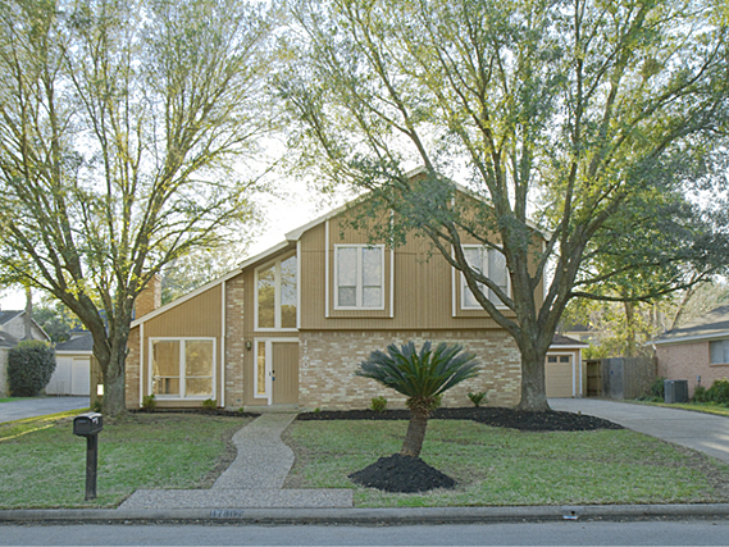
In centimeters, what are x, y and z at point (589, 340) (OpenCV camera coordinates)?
(1384, 409, 4025)

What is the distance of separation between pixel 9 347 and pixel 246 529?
29398 mm

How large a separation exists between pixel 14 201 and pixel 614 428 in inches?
562

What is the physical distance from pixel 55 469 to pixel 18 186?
23.8 ft

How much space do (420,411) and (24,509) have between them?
17.5 feet

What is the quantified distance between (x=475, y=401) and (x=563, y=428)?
4.63m

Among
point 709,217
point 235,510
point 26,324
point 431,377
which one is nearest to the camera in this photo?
point 235,510

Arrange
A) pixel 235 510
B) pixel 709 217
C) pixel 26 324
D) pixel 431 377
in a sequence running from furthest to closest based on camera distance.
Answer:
pixel 26 324 > pixel 709 217 > pixel 431 377 > pixel 235 510

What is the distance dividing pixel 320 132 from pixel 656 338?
62.2 ft

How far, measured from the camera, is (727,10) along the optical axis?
13674 millimetres

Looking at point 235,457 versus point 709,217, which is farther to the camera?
point 709,217

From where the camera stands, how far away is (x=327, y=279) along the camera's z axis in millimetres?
19226

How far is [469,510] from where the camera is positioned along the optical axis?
297 inches

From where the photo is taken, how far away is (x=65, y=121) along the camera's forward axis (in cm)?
1561

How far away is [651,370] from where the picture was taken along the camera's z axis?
2617 centimetres

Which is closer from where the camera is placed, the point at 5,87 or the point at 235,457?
the point at 235,457

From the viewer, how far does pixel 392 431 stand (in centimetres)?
1471

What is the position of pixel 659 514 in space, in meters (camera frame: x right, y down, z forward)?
(3.39, 2.77, 7.53)

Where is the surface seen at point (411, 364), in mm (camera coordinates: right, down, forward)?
(709, 1359, 9848)

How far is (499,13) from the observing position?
46.4 ft

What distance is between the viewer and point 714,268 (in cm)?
1466

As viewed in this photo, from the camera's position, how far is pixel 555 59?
14230mm

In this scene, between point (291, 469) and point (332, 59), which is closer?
point (291, 469)
